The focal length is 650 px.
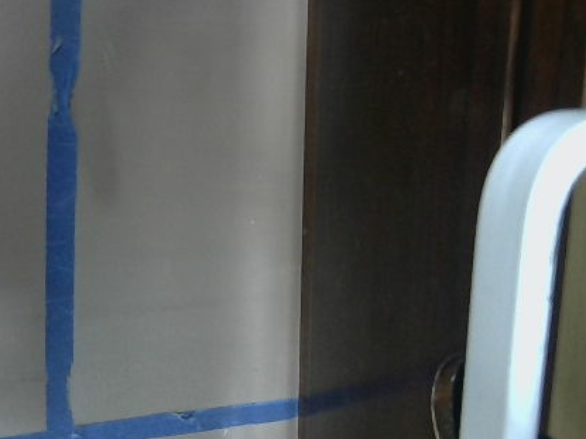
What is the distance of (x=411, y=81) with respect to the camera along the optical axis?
0.197 meters

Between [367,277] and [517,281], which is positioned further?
[367,277]

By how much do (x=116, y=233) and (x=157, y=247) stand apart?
0.056ft

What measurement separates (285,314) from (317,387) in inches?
1.30

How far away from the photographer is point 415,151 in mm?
198

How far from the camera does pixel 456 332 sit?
186 mm

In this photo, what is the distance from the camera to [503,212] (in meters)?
0.119

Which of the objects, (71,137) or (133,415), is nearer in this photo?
(71,137)

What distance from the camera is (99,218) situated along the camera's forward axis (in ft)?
0.792

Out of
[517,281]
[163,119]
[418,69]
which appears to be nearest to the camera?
[517,281]

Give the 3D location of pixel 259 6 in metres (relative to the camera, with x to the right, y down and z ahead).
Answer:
(-0.013, -0.082, 0.253)

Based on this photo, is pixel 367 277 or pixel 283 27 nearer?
pixel 367 277

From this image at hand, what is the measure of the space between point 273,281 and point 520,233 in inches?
6.68

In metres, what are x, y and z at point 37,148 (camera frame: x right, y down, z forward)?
(-0.091, -0.025, 0.228)

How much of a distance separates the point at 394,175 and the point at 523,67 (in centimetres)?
6.1

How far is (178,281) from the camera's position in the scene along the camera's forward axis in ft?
0.849

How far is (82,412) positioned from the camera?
252mm

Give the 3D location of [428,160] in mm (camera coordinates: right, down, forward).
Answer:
(39, -17, 192)

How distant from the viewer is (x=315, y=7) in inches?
10.02

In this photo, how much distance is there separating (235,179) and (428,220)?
0.093 metres

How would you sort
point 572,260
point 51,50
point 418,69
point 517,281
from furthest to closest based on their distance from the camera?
point 51,50 > point 418,69 > point 572,260 > point 517,281

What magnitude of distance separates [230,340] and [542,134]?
0.184 m

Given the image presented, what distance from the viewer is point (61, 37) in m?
0.225
